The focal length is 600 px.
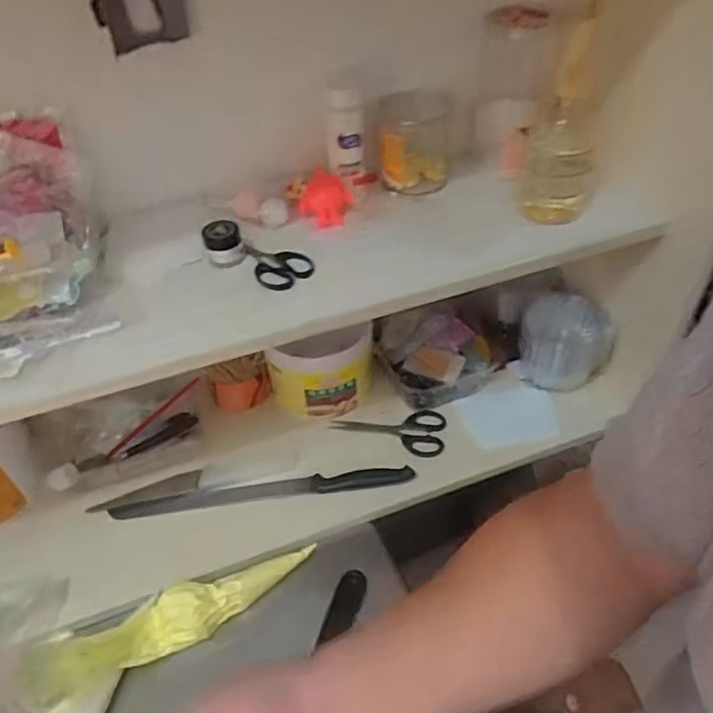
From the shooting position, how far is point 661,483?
1.011 feet

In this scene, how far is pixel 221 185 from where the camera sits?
2.769ft

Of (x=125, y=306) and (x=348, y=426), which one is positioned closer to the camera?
(x=125, y=306)

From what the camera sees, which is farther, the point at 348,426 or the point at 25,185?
the point at 348,426

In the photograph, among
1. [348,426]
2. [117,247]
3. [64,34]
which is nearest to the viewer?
[64,34]

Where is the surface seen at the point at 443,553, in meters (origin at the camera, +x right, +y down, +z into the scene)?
(0.105, 0.237, 0.721)

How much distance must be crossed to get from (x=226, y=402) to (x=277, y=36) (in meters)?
0.471

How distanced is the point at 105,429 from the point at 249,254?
1.091 ft

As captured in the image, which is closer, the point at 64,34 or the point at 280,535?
the point at 64,34

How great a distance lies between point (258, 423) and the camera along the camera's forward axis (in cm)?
81.1

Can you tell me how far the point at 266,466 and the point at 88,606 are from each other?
0.810 feet

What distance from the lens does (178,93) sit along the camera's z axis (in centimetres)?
62.6

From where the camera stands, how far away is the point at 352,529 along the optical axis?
2.344 ft

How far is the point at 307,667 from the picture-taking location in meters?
0.323

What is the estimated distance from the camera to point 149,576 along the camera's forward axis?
0.685 metres

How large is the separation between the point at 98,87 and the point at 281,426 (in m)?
0.450

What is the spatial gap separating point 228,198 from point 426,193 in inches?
9.15

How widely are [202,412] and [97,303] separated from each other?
0.257m

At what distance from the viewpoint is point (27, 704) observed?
1.605 feet

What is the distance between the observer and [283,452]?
77.7cm

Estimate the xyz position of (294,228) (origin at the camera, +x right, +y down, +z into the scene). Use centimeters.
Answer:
(-6.9, -14.2, 66.5)

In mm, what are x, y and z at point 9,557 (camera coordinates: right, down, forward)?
(-385, 222, 666)

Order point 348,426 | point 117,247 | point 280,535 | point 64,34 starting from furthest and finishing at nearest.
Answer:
1. point 348,426
2. point 280,535
3. point 117,247
4. point 64,34
